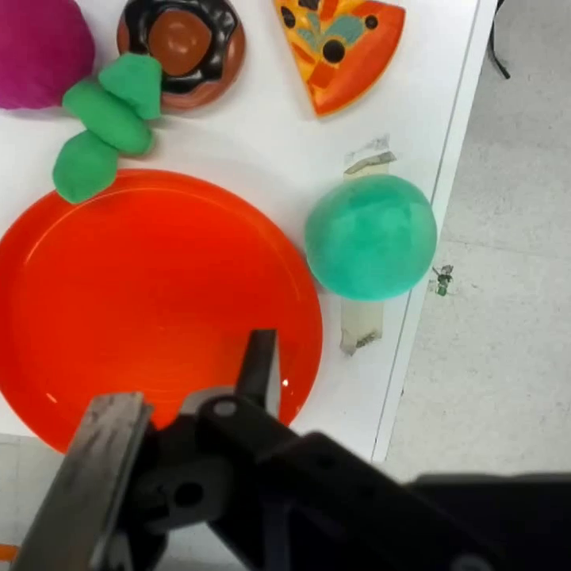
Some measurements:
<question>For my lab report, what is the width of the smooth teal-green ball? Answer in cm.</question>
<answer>6.5 cm.</answer>
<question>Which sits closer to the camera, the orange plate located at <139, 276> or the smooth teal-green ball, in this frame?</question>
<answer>The smooth teal-green ball.</answer>
